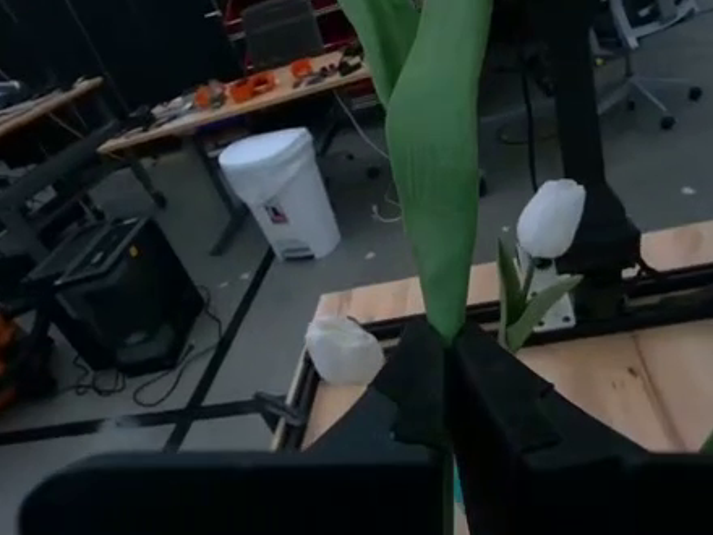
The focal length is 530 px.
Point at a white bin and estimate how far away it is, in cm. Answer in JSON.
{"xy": [266, 162], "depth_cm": 236.0}
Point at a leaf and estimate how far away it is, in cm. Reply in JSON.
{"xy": [558, 292], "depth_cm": 33.5}
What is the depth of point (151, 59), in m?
3.871
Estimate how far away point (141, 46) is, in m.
3.849
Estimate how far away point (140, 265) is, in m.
2.188
